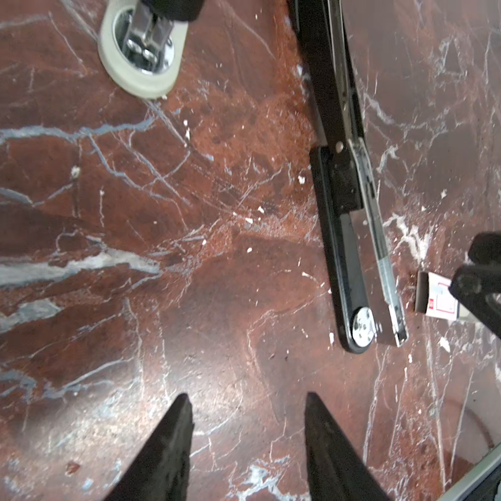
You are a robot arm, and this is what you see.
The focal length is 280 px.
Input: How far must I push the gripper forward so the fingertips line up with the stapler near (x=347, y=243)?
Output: 0.130 m
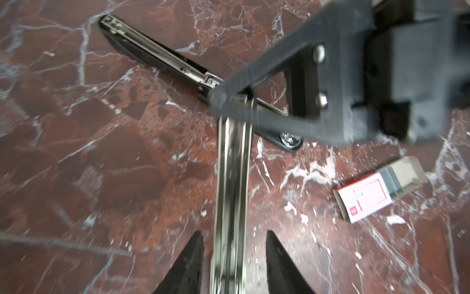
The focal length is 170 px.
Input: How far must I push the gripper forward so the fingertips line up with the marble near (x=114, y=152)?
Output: 0.114 m
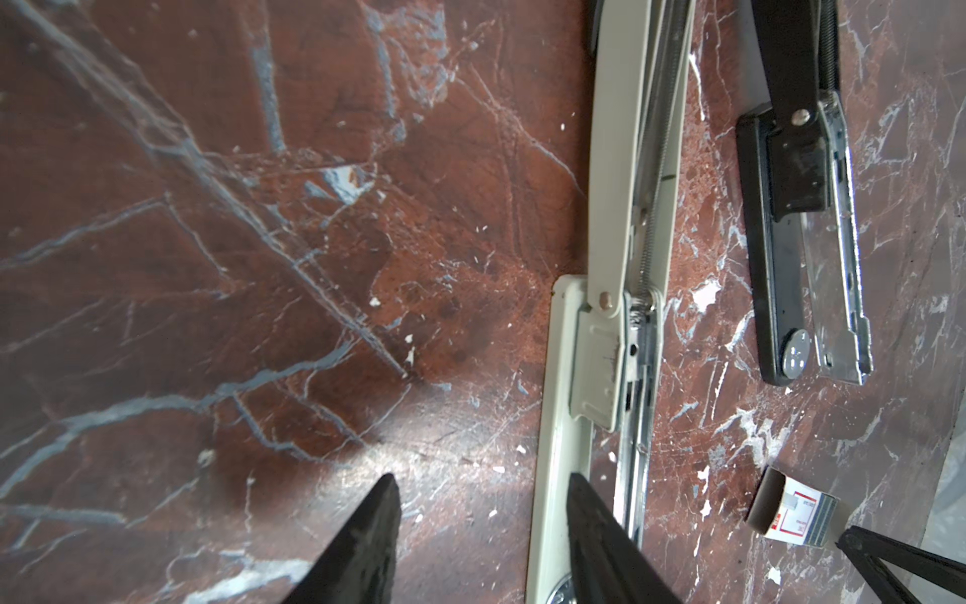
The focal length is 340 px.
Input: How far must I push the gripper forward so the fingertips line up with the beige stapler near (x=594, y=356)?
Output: 0.039 m
